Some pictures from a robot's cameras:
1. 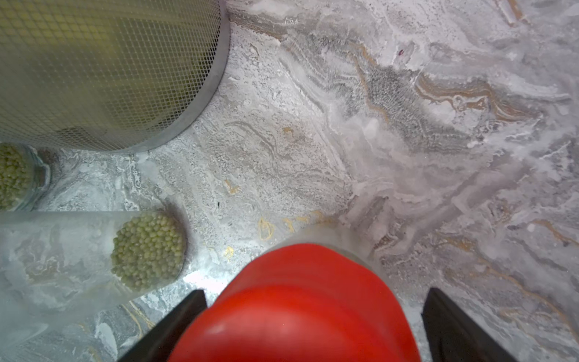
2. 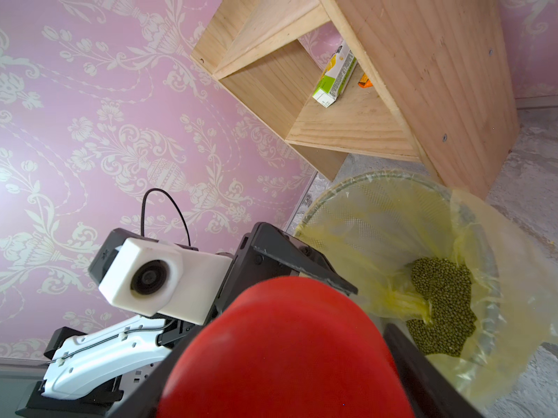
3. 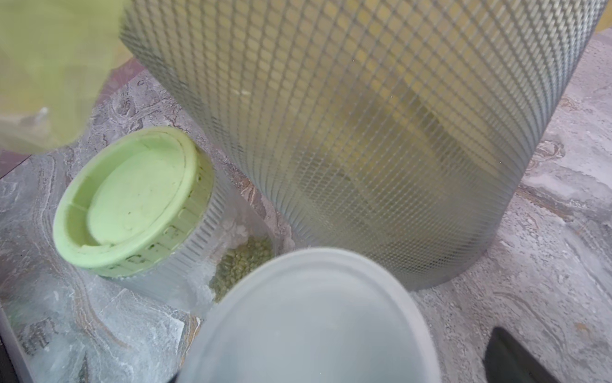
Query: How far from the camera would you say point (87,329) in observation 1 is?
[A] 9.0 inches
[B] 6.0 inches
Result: [A]
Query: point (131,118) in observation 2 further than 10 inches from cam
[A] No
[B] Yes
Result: [B]
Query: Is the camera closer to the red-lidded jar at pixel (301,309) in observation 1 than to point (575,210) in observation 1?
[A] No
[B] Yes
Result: [B]
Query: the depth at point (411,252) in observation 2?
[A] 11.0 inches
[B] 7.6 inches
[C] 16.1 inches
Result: [C]
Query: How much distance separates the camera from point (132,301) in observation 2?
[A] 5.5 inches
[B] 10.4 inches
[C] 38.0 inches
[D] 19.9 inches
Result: [A]
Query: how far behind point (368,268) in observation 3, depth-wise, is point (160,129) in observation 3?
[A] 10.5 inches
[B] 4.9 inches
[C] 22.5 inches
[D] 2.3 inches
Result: [B]
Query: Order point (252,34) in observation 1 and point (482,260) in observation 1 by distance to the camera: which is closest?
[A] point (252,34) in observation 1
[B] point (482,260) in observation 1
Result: [B]
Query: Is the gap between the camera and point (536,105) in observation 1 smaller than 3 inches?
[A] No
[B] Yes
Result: [A]
